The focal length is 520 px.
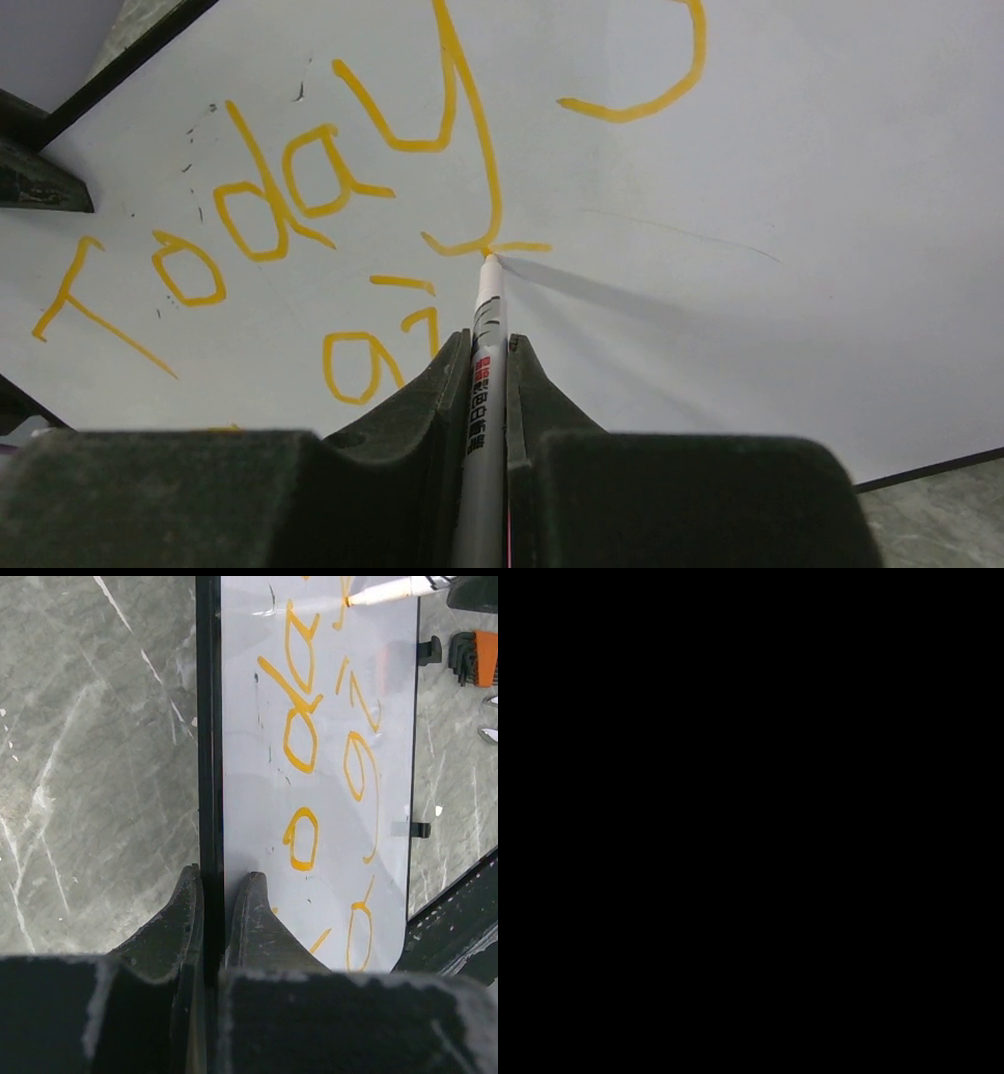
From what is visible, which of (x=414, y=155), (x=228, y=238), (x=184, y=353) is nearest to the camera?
(x=414, y=155)

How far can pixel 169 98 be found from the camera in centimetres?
16.6

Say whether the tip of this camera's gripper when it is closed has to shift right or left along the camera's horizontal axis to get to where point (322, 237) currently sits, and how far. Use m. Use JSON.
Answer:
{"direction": "left", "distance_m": 0.064}

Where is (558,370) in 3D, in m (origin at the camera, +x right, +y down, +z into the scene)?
(0.019, 0.037, 0.210)

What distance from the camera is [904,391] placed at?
0.201 metres

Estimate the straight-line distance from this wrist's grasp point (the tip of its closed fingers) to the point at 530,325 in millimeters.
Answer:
52

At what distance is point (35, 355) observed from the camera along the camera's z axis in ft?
0.759

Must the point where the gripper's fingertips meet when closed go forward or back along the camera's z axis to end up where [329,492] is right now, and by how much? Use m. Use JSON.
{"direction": "back", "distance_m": 0.109}

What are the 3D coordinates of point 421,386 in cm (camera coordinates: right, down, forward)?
(-1.8, 2.1, 10.1)

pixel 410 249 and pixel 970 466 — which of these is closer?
pixel 410 249

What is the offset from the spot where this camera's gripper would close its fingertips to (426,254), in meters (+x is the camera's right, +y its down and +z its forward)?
(-0.026, -0.028, 0.038)

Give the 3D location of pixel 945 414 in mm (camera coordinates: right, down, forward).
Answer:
(175, 54, 205)

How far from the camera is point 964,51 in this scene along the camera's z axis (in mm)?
140

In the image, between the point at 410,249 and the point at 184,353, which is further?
the point at 184,353

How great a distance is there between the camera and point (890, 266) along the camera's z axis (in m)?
0.175

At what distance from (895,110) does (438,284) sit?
0.156m

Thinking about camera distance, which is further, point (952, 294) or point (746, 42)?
point (952, 294)

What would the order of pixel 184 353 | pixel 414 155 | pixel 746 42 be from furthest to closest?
pixel 184 353 > pixel 414 155 > pixel 746 42

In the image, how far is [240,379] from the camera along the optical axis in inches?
8.97

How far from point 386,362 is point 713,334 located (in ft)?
0.432

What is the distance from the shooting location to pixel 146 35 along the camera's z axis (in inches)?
6.19

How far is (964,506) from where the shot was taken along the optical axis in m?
0.235

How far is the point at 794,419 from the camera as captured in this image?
0.212 metres

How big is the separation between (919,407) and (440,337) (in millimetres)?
195

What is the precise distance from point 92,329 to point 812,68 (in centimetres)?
29.0

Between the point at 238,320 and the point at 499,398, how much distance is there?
14.8 cm
